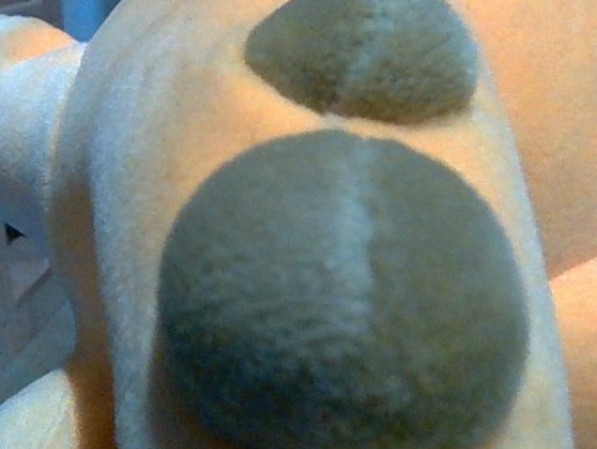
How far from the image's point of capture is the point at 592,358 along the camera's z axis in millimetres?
106

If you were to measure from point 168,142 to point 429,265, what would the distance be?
1.08 inches

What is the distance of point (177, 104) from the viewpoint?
0.221ft

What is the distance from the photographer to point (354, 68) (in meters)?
0.058

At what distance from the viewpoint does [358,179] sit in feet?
0.181

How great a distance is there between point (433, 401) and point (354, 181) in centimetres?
1.7

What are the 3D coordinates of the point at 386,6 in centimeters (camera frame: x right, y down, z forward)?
(0.7, -1.8, 6.0)

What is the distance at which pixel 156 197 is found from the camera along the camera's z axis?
64mm

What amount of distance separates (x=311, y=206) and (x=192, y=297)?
1.1cm

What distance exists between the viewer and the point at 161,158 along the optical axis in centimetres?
6.5

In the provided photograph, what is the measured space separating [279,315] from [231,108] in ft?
0.074

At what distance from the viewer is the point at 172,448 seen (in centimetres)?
5.3

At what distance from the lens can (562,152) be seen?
0.109 meters

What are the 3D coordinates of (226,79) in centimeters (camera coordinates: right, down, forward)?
(-0.7, -1.4, 6.6)

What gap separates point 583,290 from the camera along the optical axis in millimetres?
111

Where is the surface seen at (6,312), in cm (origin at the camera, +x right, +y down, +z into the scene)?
(-40.4, 12.2, 95.8)
